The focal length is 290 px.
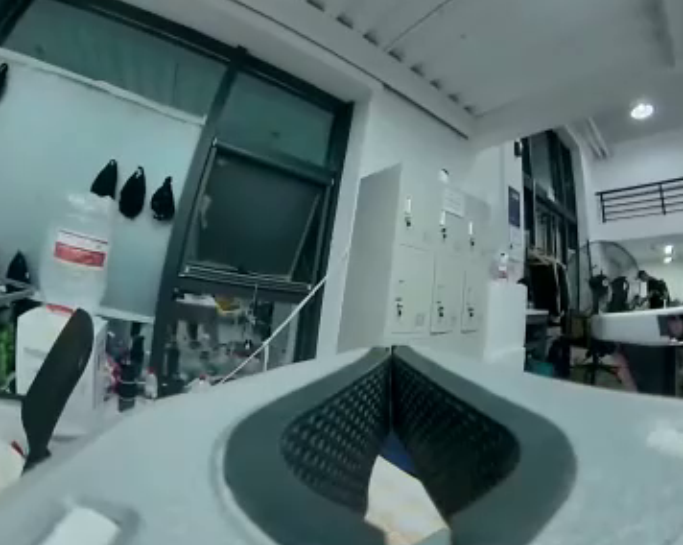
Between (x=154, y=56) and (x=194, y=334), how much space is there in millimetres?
1839

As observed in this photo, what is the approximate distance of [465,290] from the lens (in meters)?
1.755

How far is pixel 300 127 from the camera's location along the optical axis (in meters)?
2.104

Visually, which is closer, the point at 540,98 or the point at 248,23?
the point at 248,23

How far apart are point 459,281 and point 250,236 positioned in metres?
1.436

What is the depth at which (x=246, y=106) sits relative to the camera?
187.6 cm

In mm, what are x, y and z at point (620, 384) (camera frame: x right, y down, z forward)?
(2806, 1383, 2230)

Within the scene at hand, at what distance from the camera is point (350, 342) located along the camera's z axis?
1.688m

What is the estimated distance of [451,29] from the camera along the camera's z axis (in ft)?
4.742

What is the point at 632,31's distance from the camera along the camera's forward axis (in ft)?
2.912

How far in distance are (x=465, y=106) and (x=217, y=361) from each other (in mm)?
2970

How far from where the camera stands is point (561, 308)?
3.065 meters

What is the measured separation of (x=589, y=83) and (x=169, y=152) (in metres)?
3.129

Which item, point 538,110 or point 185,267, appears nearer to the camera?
point 185,267

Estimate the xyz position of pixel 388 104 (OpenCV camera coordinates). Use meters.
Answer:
(0.338, -1.299, 1.976)

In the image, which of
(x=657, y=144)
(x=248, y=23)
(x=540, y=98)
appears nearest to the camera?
(x=248, y=23)

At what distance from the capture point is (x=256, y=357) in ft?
6.926

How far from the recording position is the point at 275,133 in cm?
201.3

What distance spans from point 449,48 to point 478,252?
5.113 ft

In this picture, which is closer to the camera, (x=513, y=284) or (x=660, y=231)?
(x=513, y=284)

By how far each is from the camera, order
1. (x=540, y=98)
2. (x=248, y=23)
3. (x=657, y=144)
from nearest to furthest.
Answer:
(x=248, y=23)
(x=540, y=98)
(x=657, y=144)

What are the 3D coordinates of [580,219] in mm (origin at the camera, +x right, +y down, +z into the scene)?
(5334, -950, 5111)

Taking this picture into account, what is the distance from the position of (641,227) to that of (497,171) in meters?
5.282
